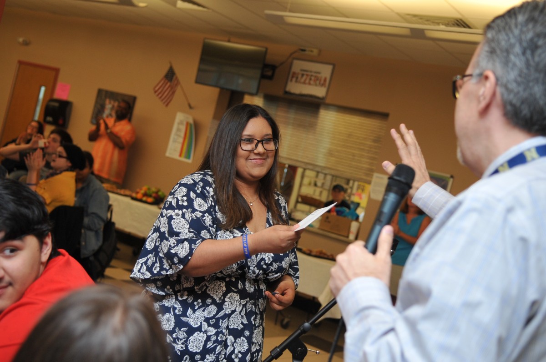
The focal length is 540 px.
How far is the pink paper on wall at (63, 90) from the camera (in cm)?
987.5
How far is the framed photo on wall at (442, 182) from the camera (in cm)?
646.1
